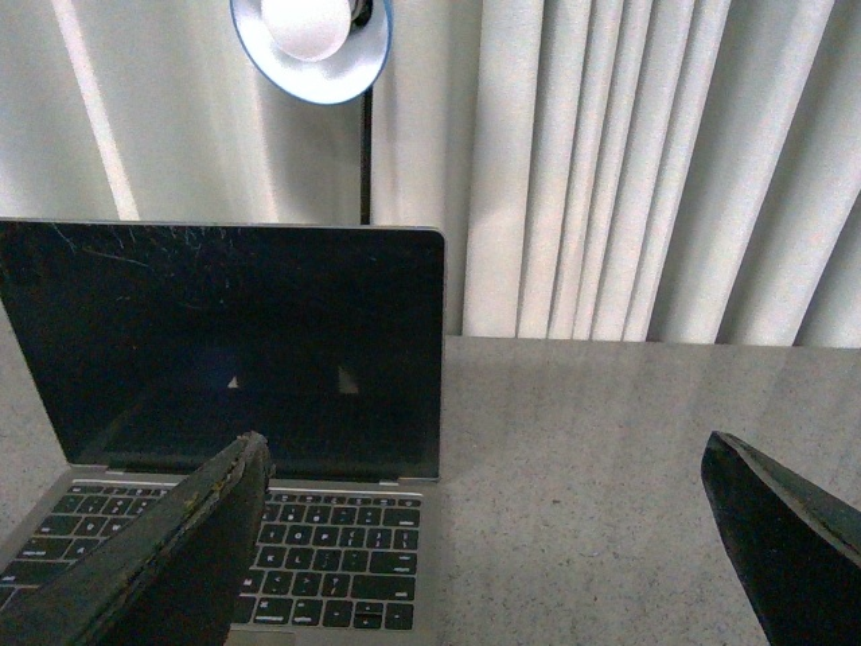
Q1. Is the keyboard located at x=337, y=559 on the gripper's right or left side?
A1. left

Q2. Checking alignment with the thin black pole: does the arm go left or right?
A2. left

Q3. fingertips to the keyboard, forward component along the gripper's pointing direction only?
A3. approx. 6.5 inches

